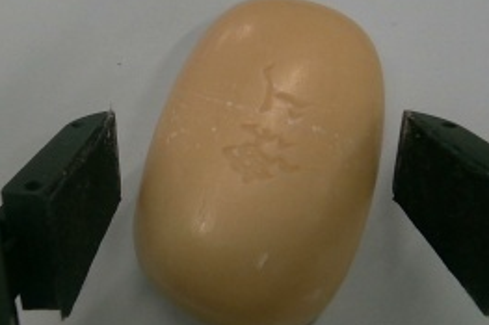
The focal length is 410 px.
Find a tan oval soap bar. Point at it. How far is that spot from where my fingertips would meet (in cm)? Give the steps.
Where the fingertips would meet: at (248, 140), depth ≈ 11.4 cm
Tan oval soap bar: at (261, 164), depth ≈ 9.8 cm
Forward = object depth - fingertip depth = 9.8 - 11.4 = -1.6 cm
Right of the fingertips ≈ 0.2 cm
Down from the fingertips ≈ 0.5 cm
Straight-line distance = √(forward² + right² + down²) = √((-1.6)² + 0.2² + 0.5²) = 1.7 cm
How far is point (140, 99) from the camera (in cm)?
13.1
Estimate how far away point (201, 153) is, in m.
0.101
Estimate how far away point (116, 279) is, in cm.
11.0
